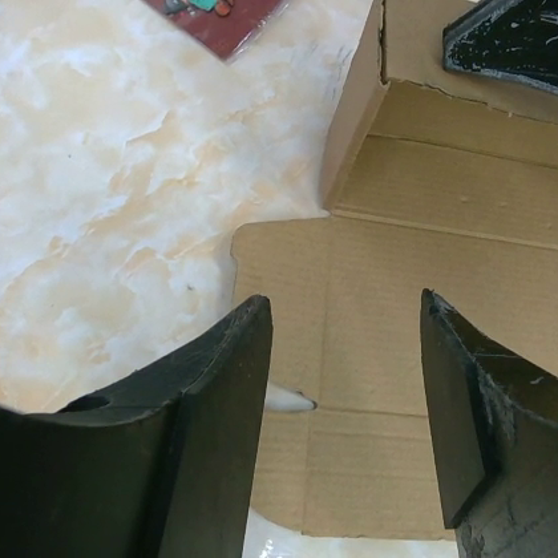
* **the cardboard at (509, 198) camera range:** 11.1 inches
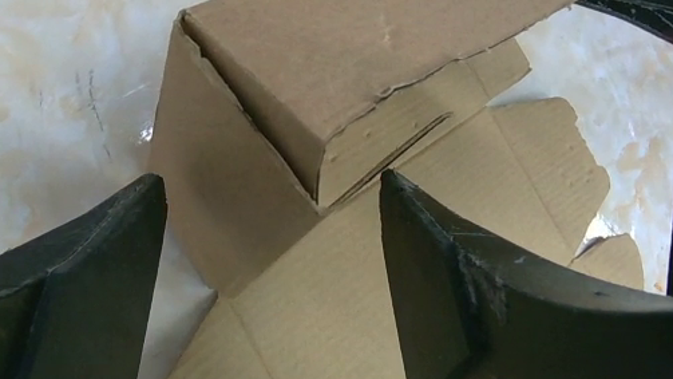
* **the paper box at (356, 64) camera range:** 4.4 inches
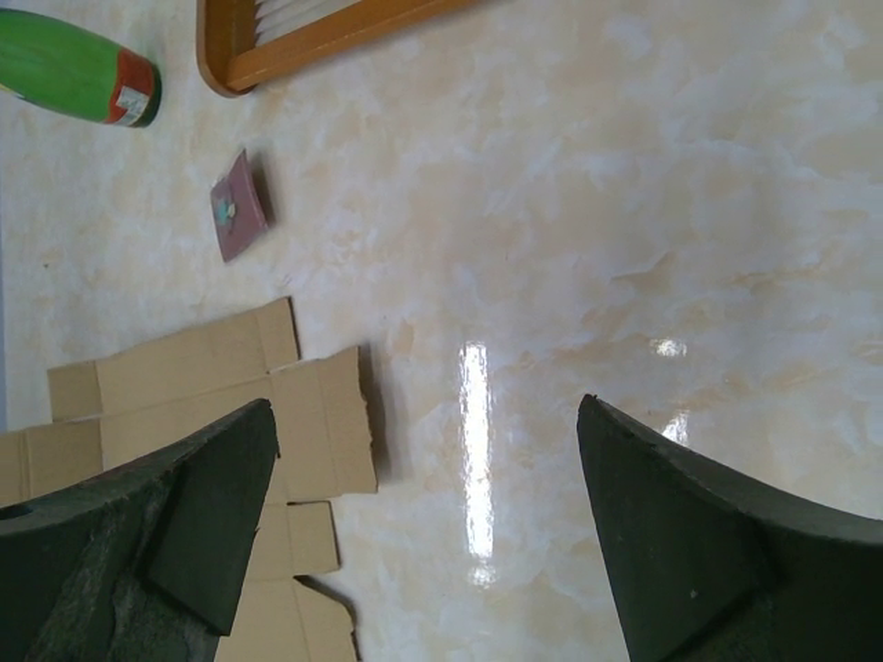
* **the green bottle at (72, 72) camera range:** 16.0 inches
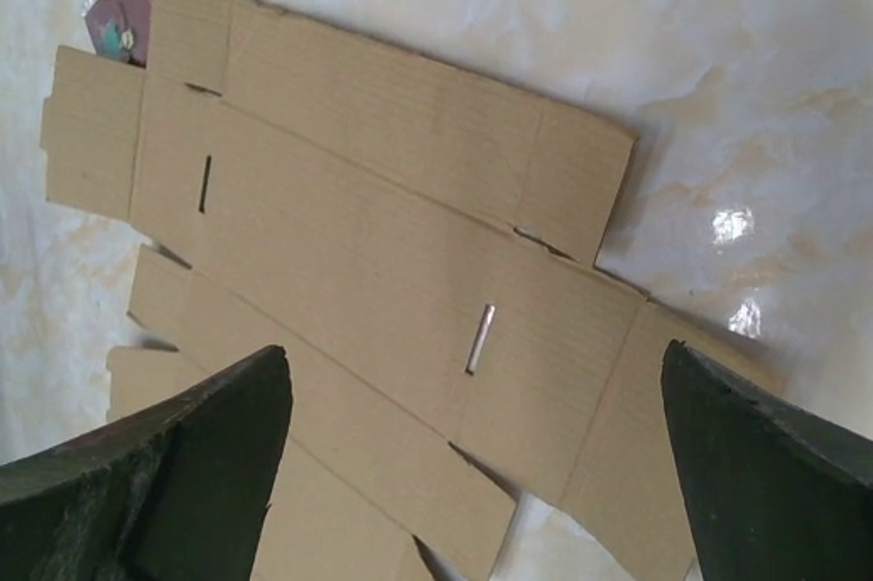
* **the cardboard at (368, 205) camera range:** 11.0 inches
